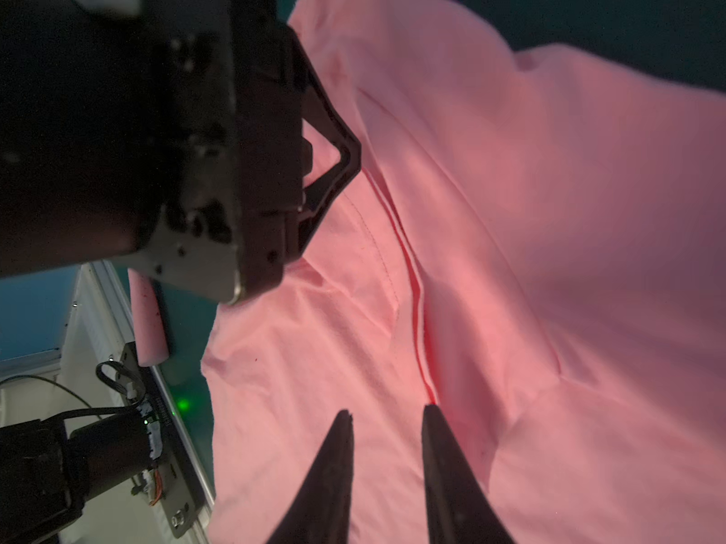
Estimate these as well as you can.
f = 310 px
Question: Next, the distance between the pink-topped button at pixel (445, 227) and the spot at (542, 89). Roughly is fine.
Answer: I can't see the pink-topped button here.

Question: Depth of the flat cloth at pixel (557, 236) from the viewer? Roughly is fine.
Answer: Its depth is about 13 centimeters.

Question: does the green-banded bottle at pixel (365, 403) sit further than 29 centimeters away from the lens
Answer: I can't tell, because I don't see any green-banded bottle.

